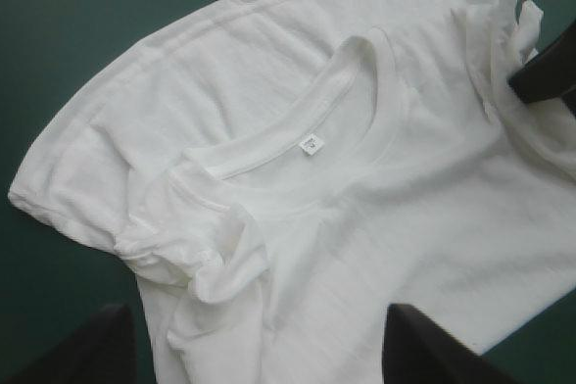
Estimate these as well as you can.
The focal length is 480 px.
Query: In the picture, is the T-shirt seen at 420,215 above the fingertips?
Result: yes
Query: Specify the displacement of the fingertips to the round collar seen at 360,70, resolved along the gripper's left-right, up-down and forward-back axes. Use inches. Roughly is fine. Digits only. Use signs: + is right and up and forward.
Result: (3, 2, 12)
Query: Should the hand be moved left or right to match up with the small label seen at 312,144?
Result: right
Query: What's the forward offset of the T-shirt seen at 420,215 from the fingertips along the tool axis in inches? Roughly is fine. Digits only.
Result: 9
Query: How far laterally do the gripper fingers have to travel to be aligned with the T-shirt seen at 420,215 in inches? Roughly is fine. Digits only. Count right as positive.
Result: 5
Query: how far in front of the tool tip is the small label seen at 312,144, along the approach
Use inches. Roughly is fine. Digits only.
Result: 10
